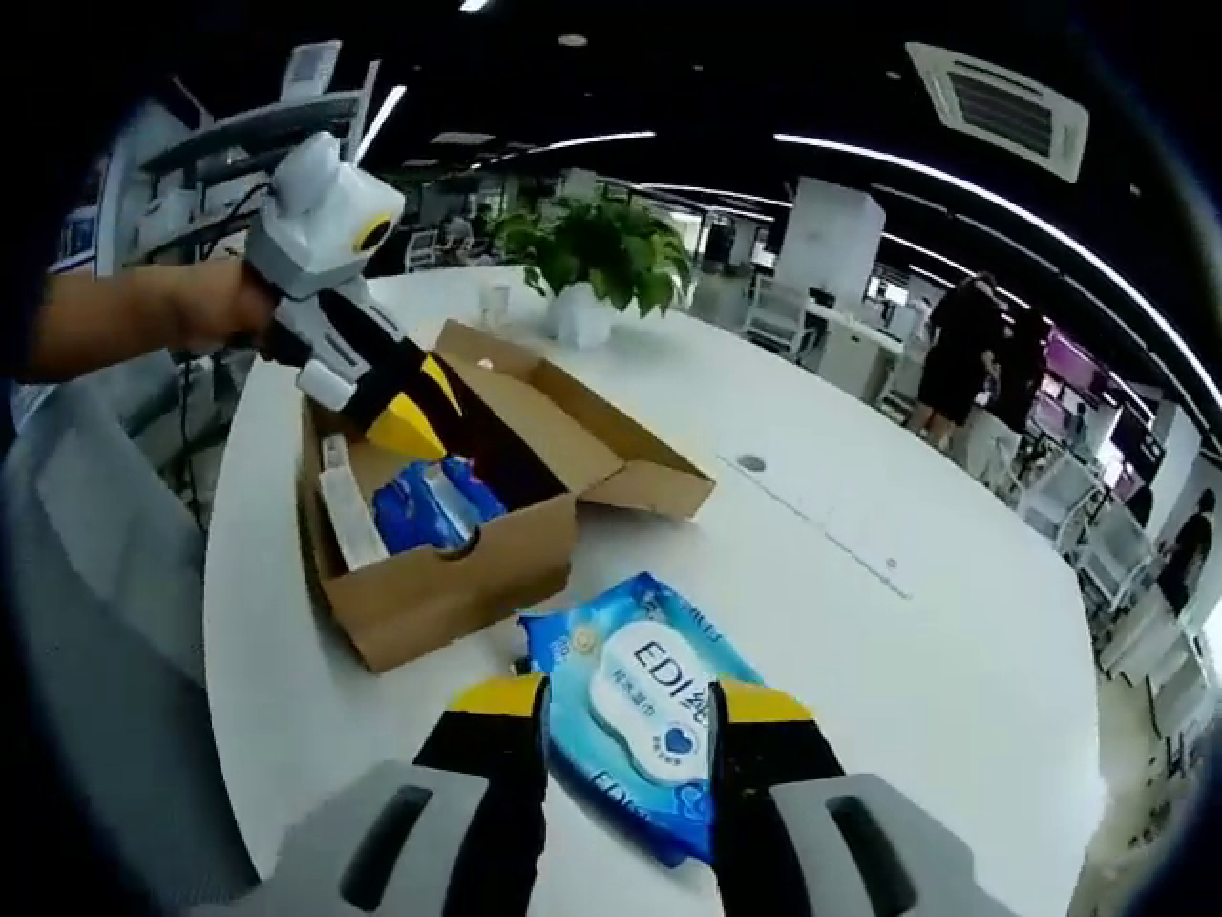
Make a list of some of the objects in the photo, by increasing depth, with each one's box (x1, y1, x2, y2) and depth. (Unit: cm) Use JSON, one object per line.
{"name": "white small box", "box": [319, 464, 390, 571], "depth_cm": 20.3}
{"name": "blue plastic package", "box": [519, 573, 760, 865], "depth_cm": 21.3}
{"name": "blue plastic package", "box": [372, 457, 506, 554], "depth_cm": 26.4}
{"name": "brown cardboard box", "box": [300, 321, 714, 672], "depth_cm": 28.8}
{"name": "green potted plant", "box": [496, 199, 691, 348], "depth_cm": 59.8}
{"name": "white chair", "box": [874, 348, 924, 424], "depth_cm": 249.1}
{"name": "white chair", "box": [741, 277, 815, 361], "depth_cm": 291.6}
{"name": "white chair", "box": [405, 229, 437, 273], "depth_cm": 381.6}

